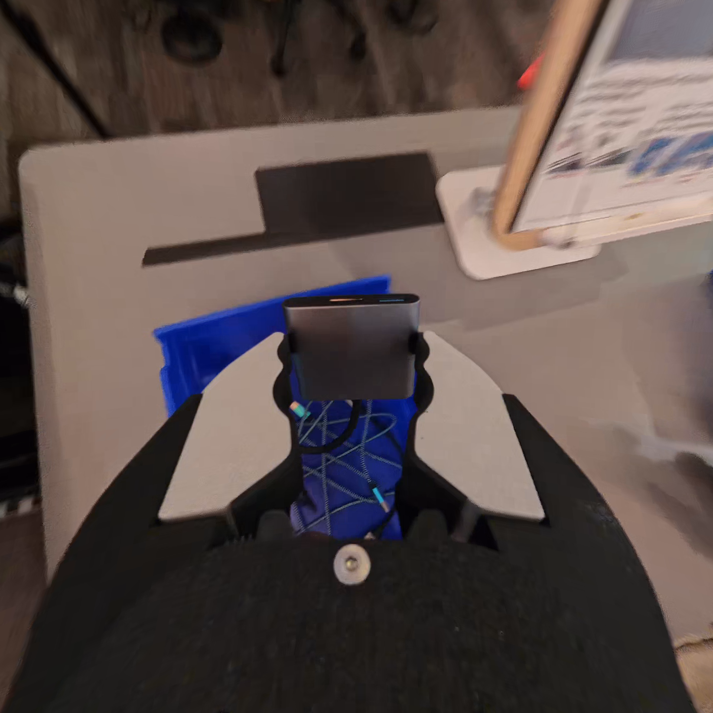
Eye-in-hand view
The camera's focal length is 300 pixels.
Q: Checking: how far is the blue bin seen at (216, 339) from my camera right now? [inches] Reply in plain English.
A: The blue bin seen at (216, 339) sits about 11.5 inches away.
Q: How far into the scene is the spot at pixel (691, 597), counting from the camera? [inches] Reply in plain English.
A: That's 14.4 inches.
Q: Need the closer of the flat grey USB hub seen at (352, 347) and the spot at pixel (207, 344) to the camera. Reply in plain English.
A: Looks like the flat grey USB hub seen at (352, 347).
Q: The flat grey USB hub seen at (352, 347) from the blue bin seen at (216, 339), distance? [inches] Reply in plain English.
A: Best guess: 8.3 inches.
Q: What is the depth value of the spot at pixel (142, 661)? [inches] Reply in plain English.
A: About 1.6 inches from the camera.
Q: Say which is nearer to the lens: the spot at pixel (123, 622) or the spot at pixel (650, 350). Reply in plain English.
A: The spot at pixel (123, 622) is closer.
